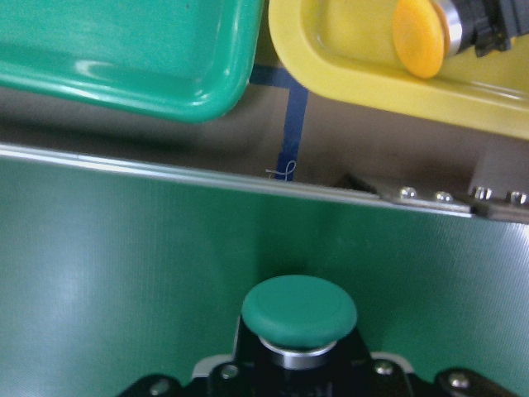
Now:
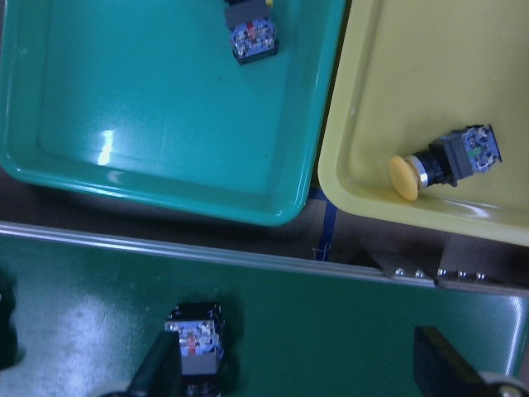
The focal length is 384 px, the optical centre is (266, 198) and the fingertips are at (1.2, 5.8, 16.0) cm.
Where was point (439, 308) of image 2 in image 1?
[478, 254]
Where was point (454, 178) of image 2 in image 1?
[506, 33]
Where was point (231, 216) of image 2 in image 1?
[121, 102]
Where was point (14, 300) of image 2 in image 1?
out of view
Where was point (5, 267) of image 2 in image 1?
out of view
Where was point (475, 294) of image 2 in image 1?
out of view
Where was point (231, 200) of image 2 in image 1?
[125, 79]
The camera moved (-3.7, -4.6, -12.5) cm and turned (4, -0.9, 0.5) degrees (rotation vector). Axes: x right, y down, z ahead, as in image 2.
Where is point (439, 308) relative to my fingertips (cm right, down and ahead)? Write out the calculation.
Same point in image 1: (478, 254)
Lens distortion: small
Corrected for the turn = (478, 254) rotated by (-4, 0.9, -0.5) degrees = (489, 280)
Parallax in x = 489 - 439 = 50 px
Pixels from centre = 489 - 266 = 223 px
Depth = (focal length · move right - pixels from centre · move ahead) / parallax = (384 · (-3.7) - 223 · (-12.5)) / 50 = (-1420.8 - (-2787.5)) / 50 = 1366.7 / 50 = 27.3 cm
Right of the camera = (x - centre x) · depth / focal length = (439 - 266) · 27.3 / 384 = 12.3 cm
Down from the camera = (y - centre y) · depth / focal length = (308 - 198) · 27.3 / 384 = 7.8 cm
Offset = (right, down, depth) - fingertips = (12.3, 7.8, 27.3) - (1.2, 5.8, 16.0) = (11.1, 2.0, 11.3) cm
Would closing now pinch that exact spot? no
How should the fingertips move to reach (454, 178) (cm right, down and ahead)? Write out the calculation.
Same point in image 1: (506, 33)
Lens distortion: small
Corrected for the turn = (506, 33) rotated by (-4, 0.9, -0.5) degrees = (506, 60)
Parallax in y = 60 - 178 = -118 px
Pixels from centre = 60 - 198 = -138 px
Depth = (focal length · move down - pixels from centre · move ahead) / parallax = (384 · (-4.6) - (-138) · (-12.5)) / (-118) = (-1766.4 - 1725) / (-118) = -3491.4 / (-118) = 29.6 cm
Right of the camera = (x - centre x) · depth / focal length = (454 - 266) · 29.6 / 384 = 14.5 cm
Down from the camera = (y - centre y) · depth / focal length = (178 - 198) · 29.6 / 384 = -1.5 cm
Offset = (right, down, depth) - fingertips = (14.5, -1.5, 29.6) - (1.2, 5.8, 16.0) = (13.3, -7.3, 13.6) cm
Would closing now pinch that exact spot? no
